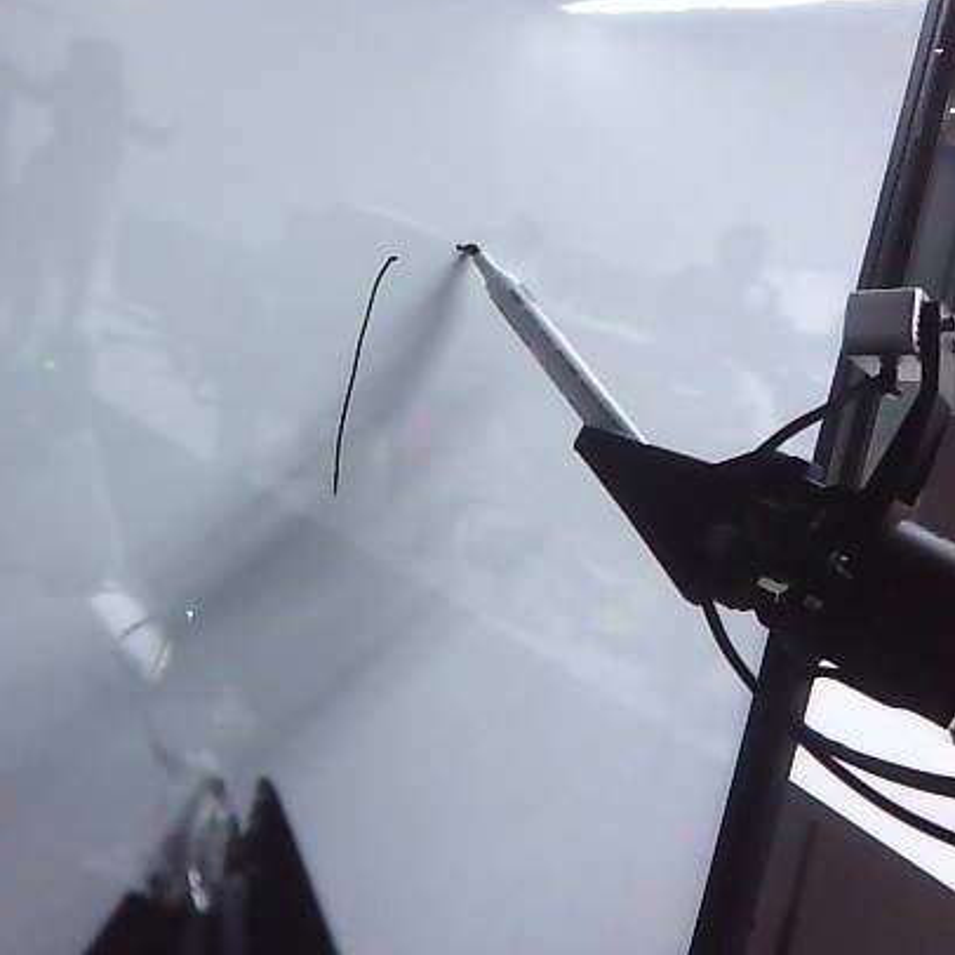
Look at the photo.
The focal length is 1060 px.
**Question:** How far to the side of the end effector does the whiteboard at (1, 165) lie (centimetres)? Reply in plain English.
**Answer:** The left/right displacement of the whiteboard at (1, 165) relative to the tool tip is 9.9 cm to the left.

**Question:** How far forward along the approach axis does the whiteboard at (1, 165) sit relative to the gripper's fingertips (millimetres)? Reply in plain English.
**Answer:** Only counting the approach direction, the whiteboard at (1, 165) is forward of the fingertip plane by 262 mm.

